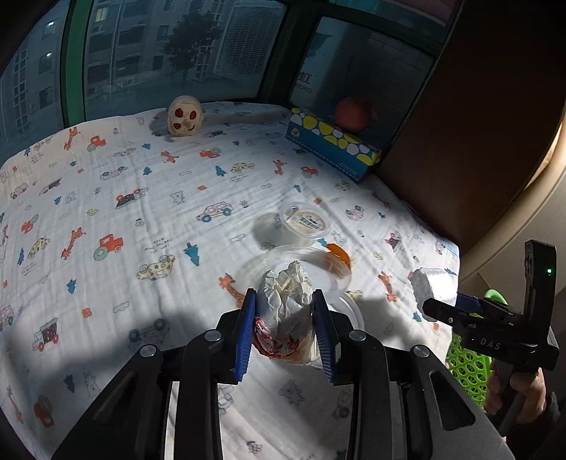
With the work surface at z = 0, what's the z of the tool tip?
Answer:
9.5 centimeters.
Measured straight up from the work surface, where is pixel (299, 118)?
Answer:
6.6 centimeters.
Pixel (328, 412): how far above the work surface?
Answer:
0.0 centimeters.
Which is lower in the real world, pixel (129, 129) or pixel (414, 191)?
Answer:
Pixel (129, 129).
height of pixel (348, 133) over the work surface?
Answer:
8.4 centimeters.
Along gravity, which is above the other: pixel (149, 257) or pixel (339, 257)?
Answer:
Pixel (339, 257).
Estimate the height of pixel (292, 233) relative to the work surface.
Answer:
2.7 centimeters.
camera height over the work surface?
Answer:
21.3 centimeters.
